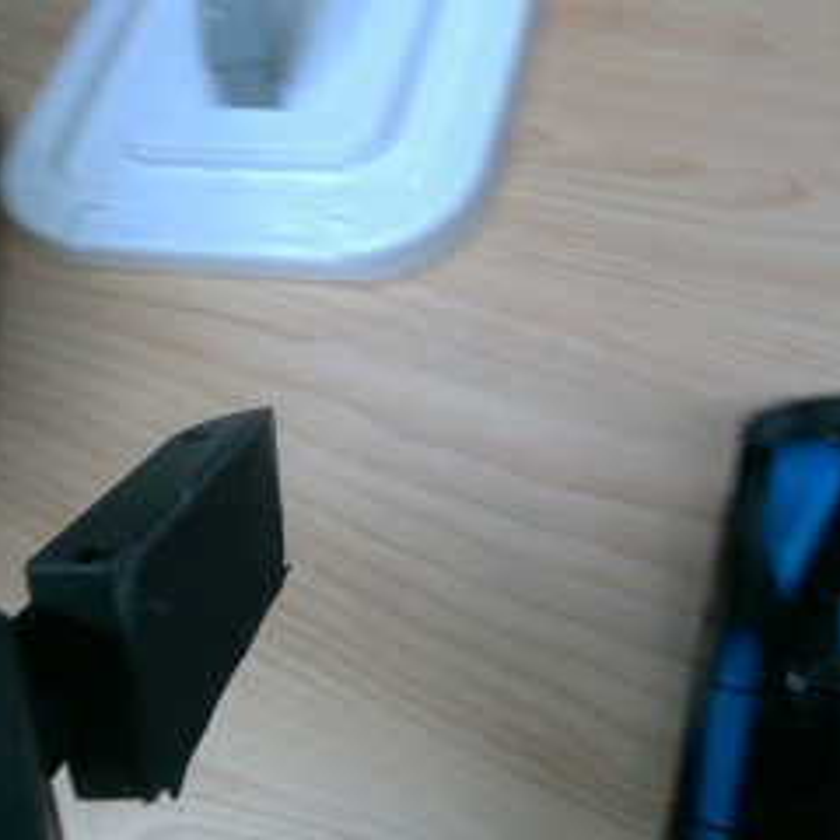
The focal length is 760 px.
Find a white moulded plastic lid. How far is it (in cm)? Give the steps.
Position in the image: (309, 176)
Opposite edges: (15, 140), (502, 140)
Size in pixels = 502 - 15 = 487 px
Real size ~ 16.9 cm
Depth = focal length * real size / size in pixels = 760 * 16.9 / 487 = 26.4 cm
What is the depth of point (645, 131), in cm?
24.4
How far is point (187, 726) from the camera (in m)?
0.072
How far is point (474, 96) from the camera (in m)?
0.248
